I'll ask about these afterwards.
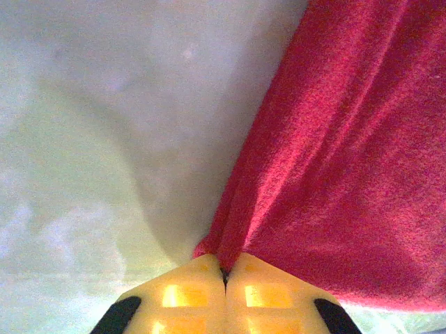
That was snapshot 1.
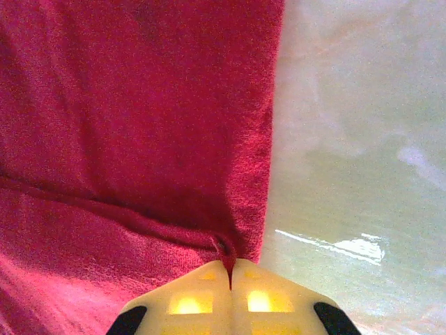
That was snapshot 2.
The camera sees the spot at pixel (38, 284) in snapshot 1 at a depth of 3.0 inches.
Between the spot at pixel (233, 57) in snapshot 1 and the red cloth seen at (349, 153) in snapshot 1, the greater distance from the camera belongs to the red cloth seen at (349, 153) in snapshot 1.
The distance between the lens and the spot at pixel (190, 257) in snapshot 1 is 3.7 inches.
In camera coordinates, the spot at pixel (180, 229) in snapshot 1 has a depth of 3.4 inches.
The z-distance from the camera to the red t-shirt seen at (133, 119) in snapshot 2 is 4.3 inches.
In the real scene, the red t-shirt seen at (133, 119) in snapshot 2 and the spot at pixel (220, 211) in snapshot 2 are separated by 2.0 inches, point to point.
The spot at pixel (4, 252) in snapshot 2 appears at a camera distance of 6.6 inches.
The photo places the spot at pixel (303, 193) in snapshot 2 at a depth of 3.7 inches.
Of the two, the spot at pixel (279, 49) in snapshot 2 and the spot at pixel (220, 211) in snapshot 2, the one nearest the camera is the spot at pixel (279, 49) in snapshot 2.
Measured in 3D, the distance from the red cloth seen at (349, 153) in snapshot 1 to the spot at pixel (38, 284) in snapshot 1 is 4.3 inches.
